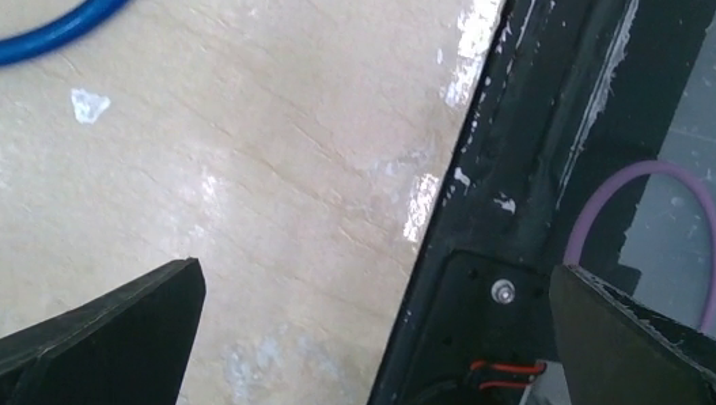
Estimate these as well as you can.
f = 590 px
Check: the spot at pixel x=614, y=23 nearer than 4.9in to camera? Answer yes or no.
No
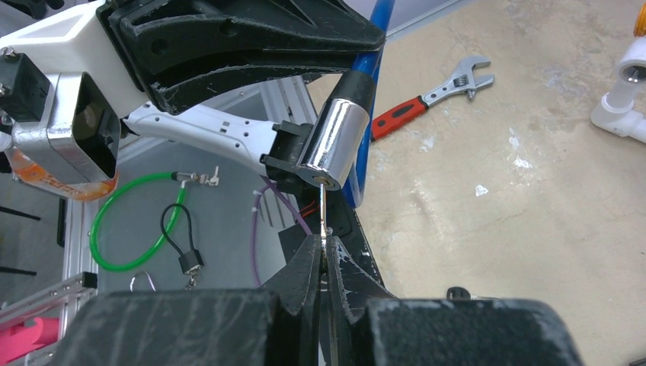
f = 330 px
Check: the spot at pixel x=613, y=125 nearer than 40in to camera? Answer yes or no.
Yes
